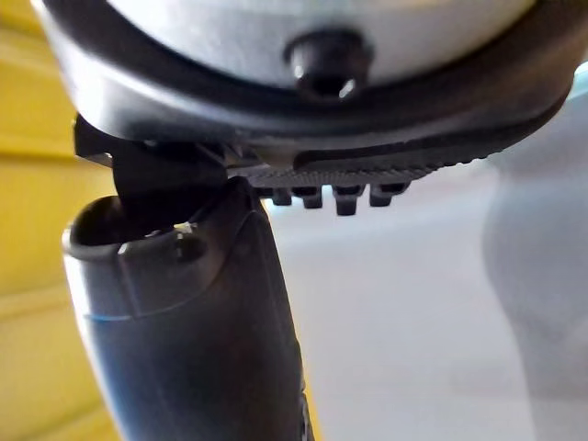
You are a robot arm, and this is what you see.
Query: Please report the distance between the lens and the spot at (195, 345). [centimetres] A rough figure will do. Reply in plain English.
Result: About 6 cm.
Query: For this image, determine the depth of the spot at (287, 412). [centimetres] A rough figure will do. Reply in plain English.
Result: Approximately 8 cm.
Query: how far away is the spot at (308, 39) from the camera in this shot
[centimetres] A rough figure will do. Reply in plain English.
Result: Approximately 5 cm.
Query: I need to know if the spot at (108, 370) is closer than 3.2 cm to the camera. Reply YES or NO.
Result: NO.
